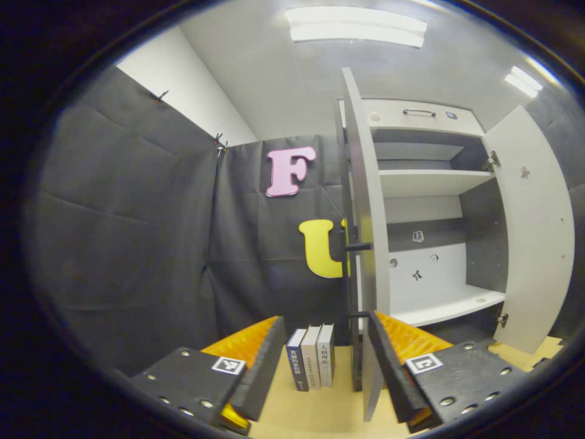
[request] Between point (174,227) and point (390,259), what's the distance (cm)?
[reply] 59.1 cm.
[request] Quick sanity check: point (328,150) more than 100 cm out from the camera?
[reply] Nope.
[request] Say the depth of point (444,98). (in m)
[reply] 0.746 m.
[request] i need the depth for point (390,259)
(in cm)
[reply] 39.2 cm.
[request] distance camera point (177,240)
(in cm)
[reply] 50.6 cm.
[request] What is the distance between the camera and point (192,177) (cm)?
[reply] 58.7 cm.
